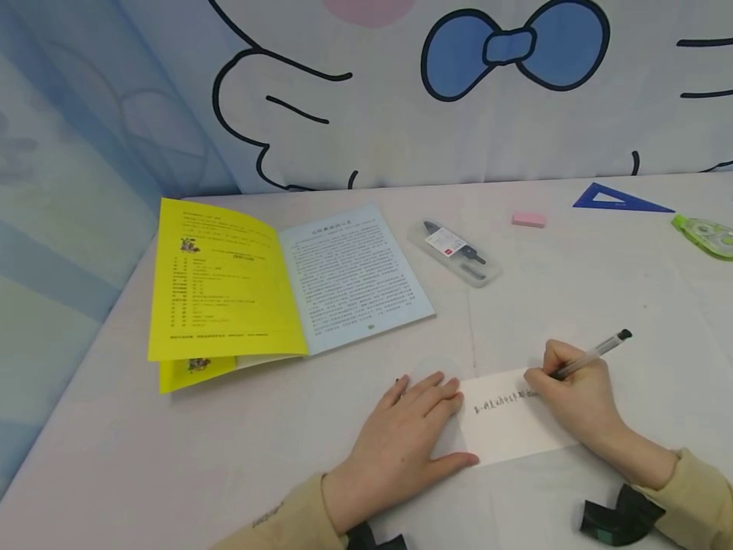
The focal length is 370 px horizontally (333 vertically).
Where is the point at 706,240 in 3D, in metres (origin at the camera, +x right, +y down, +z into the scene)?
(0.439, -0.049, 0.439)

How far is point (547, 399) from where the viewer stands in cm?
32.7

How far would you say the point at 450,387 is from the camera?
1.241 ft

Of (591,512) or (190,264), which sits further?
(190,264)

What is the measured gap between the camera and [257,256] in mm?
486

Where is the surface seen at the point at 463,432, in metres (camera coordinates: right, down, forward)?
(0.098, 0.176, 0.364)

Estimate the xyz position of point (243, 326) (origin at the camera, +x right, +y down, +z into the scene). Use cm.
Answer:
(-13.1, 6.1, 41.1)

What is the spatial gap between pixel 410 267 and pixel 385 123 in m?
0.22

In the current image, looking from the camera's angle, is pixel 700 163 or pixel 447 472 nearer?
pixel 447 472

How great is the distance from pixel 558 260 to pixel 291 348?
1.185 feet

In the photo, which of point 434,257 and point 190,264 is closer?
point 190,264

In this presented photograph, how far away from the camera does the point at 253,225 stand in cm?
52.1

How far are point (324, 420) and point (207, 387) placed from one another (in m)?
0.14

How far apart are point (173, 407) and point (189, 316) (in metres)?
0.13

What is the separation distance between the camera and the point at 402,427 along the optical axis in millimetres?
327

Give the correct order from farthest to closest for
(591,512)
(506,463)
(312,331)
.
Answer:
(312,331)
(506,463)
(591,512)

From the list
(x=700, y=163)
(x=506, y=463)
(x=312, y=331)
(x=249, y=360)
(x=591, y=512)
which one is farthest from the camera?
(x=700, y=163)

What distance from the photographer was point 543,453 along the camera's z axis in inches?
13.30

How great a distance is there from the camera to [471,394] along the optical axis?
38.6 cm

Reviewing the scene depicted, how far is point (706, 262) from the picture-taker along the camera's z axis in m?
0.43

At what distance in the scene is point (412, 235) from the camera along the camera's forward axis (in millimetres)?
527

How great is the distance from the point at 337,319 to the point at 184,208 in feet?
0.78

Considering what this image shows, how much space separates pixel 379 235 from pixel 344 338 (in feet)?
0.58
